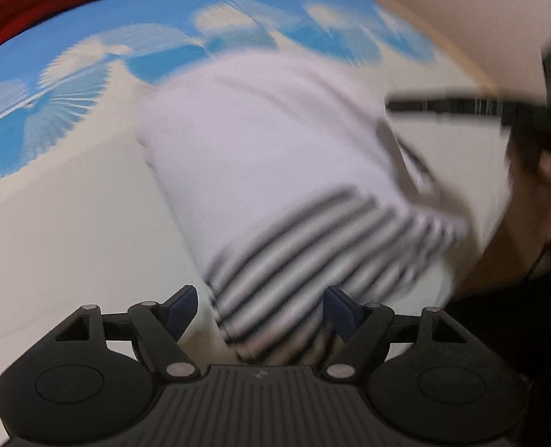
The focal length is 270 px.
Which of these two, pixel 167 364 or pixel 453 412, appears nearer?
pixel 453 412

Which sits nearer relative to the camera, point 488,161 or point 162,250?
point 162,250

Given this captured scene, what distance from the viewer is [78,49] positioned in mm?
316

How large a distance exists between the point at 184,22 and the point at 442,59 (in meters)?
0.738

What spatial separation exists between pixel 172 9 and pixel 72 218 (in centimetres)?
50.8

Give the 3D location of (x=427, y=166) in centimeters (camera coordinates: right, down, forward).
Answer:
(21.5, -8.0, 33.4)

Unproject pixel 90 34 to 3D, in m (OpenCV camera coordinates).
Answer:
(-0.359, -0.378, 0.342)

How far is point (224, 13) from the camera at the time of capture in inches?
16.97

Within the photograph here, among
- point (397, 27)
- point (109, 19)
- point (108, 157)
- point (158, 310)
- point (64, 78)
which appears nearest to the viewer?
point (158, 310)

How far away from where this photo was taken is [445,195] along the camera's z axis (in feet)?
1.037

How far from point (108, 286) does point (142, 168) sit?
4.44 inches

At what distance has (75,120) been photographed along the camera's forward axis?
0.249 m

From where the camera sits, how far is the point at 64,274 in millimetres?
168

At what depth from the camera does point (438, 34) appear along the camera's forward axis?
82.3cm

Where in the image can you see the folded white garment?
(270,171)

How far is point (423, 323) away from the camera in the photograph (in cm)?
8.0

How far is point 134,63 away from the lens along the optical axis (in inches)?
12.36

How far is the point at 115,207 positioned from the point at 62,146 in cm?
11.6
